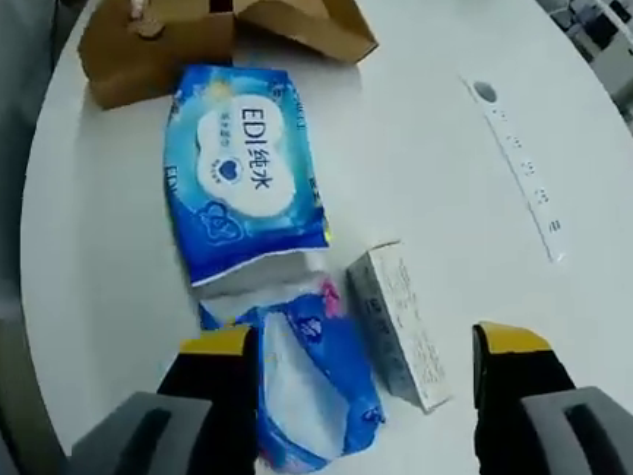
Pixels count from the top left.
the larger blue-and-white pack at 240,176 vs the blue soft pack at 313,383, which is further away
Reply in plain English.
When the larger blue-and-white pack at 240,176 and the blue soft pack at 313,383 are compared by camera distance, the farther is the larger blue-and-white pack.
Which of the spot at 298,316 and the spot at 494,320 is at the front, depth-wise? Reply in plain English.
Between the spot at 494,320 and the spot at 298,316, the nearer to the camera turns out to be the spot at 298,316.
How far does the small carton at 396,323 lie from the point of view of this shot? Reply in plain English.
The small carton at 396,323 is at a depth of 7.2 inches.
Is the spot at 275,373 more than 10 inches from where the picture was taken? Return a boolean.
false
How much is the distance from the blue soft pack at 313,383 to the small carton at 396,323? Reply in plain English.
The actual distance between the blue soft pack at 313,383 and the small carton at 396,323 is close to 2.5 inches.
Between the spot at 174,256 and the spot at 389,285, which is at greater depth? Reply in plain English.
Of the spot at 174,256 and the spot at 389,285, the one with the larger depth is the spot at 174,256.
